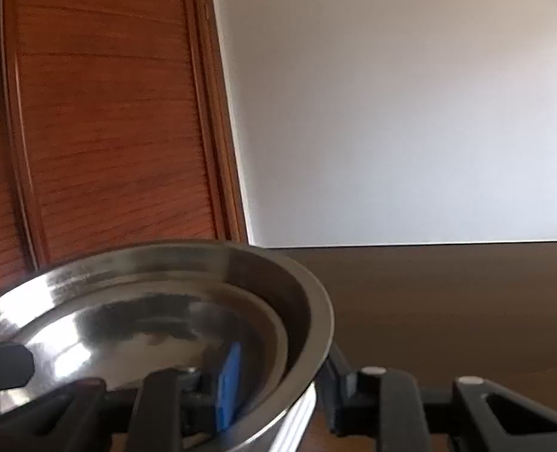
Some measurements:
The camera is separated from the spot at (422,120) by 2.059m.
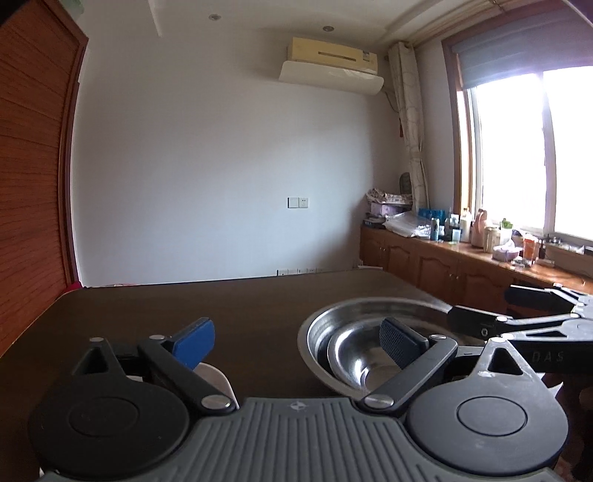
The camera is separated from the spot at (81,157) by 1.625m.
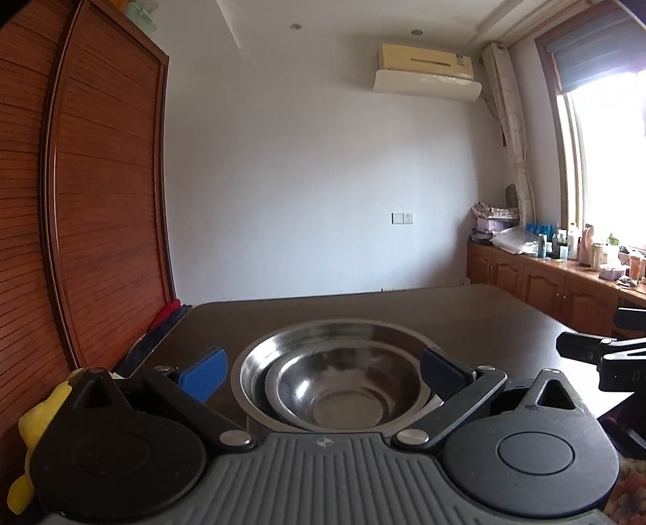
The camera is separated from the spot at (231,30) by 1.593m.
